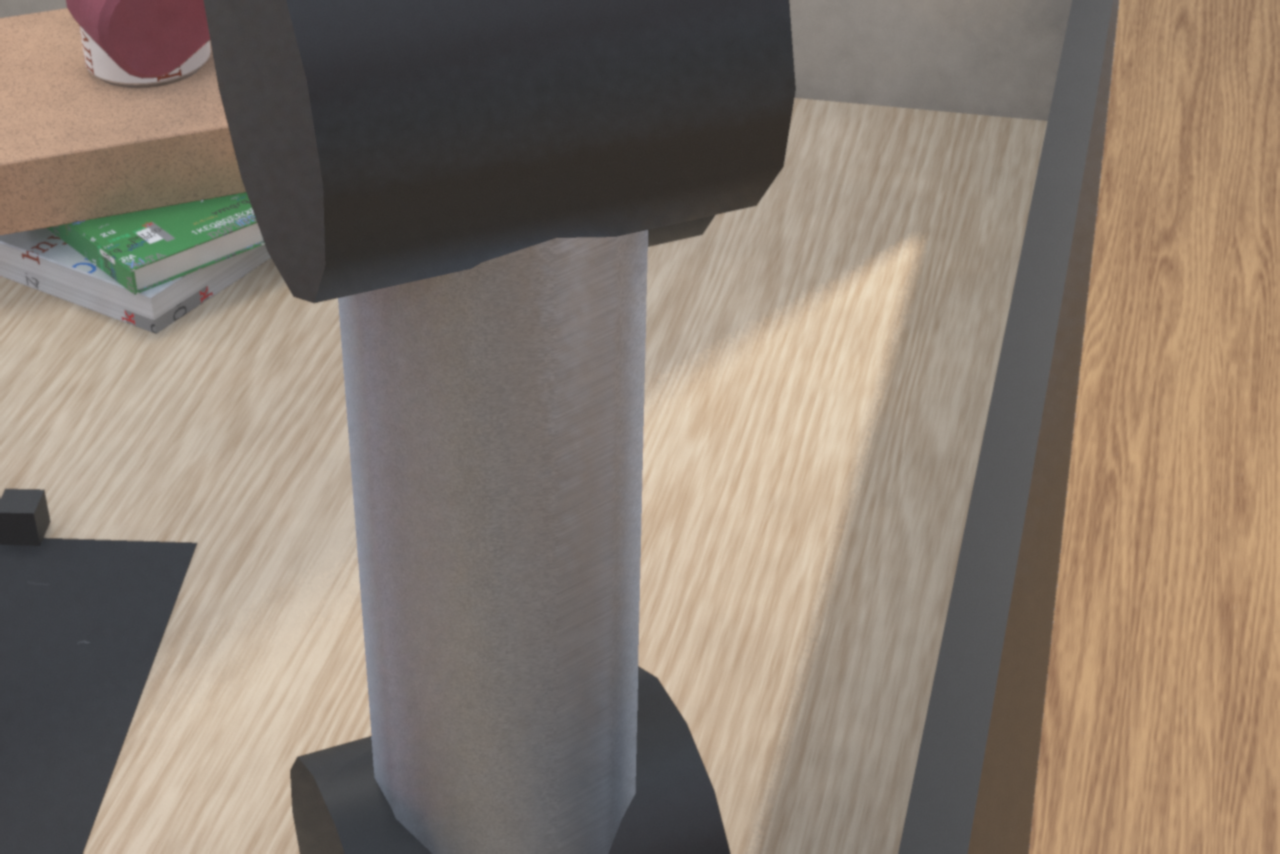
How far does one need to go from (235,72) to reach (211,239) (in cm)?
63.9

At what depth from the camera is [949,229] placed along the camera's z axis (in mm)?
1271

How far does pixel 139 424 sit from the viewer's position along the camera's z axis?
44.44 inches

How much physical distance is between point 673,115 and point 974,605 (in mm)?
313

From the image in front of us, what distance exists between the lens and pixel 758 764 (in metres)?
0.928

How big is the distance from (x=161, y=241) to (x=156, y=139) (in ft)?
0.173

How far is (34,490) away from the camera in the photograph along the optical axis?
1054 millimetres

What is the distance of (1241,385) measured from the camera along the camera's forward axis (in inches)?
98.73

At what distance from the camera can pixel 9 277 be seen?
1.240 meters

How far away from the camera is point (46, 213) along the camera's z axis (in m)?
1.207

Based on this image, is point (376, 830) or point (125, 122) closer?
point (376, 830)

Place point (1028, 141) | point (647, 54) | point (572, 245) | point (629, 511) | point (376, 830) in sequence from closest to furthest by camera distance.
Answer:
point (647, 54), point (572, 245), point (629, 511), point (376, 830), point (1028, 141)

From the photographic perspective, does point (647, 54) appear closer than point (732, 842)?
Yes

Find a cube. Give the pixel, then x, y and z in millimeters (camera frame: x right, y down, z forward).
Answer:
(23, 517), at (-269, 40, 1041)

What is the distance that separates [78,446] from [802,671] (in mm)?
369

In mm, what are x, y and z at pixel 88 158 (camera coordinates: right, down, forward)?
(-277, -135, 1198)

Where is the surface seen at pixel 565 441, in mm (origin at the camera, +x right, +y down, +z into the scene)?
(-19, 4, 598)

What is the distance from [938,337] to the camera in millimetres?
1182
